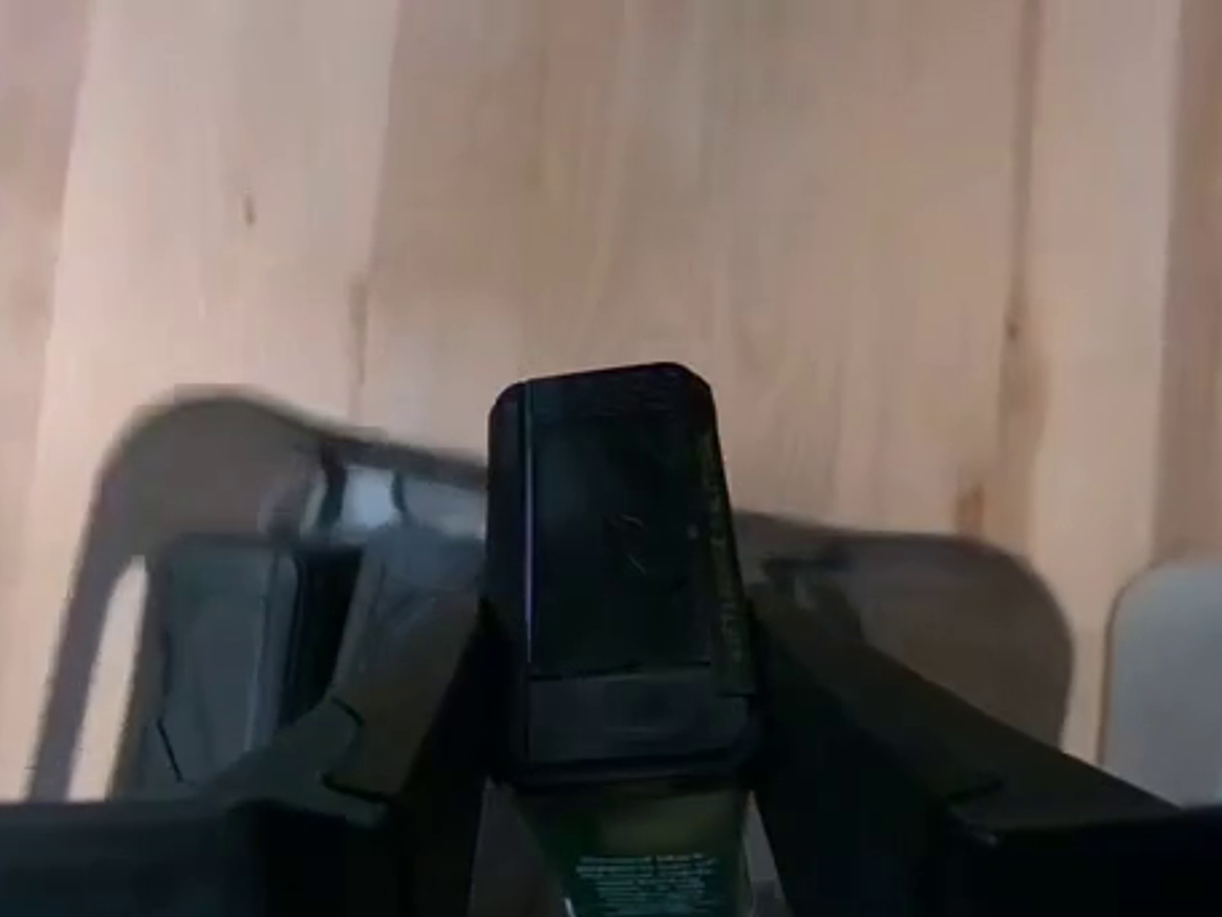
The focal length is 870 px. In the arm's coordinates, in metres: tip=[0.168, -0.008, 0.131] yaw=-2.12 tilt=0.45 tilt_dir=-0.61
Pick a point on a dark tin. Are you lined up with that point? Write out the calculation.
Dark tin: at (604, 521)
Going straight down, the gripper lands at: (604, 640)
Error right in the image ~ 0.000 m
Error up in the image ~ 0.014 m
Image right, in the arm's axes = (cos(yaw), sin(yaw)) = (cos(-2.12), sin(-2.12)) = (-0.522, -0.853)
Image up, in the arm's axes = (-sin(yaw), cos(yaw)) = (0.853, -0.522)
Move = error right * image right + error up * image up = 0.000 * (-0.522, -0.853) + 0.014 * (0.853, -0.522) = (0.012, -0.007) m
New position = tip + move = (0.168, -0.008) + (0.012, -0.007) = (0.180, -0.015) m
Distance to move = sqrt(0.012**2 + (-0.007)**2) = 0.014 m
Lined up (within 0.02 m)? 0.014 < 0.02, so yes
